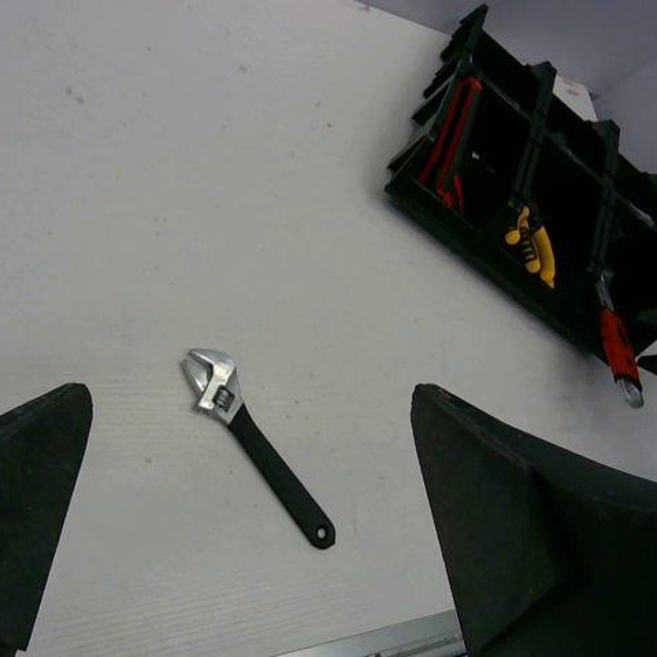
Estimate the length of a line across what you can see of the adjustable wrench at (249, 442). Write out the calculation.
Actual size ≈ 17.8 cm
Opposite edges: (192, 349), (311, 543)
Apparent size = √((311 - 192)² + (543 - 349)²) = 228 px
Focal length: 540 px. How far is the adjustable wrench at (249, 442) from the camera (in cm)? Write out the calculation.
Distance from the camera = focal length × actual size / apparent size = 540 × 17.8 / 228 = 42.2 cm
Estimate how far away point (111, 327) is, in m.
0.41
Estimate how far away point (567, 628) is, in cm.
7.6
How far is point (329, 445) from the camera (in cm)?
45.6
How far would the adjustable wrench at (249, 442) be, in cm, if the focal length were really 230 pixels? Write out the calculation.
Distance from the camera = focal length × actual size / apparent size = 230 × 17.8 / 228 = 18.0 cm
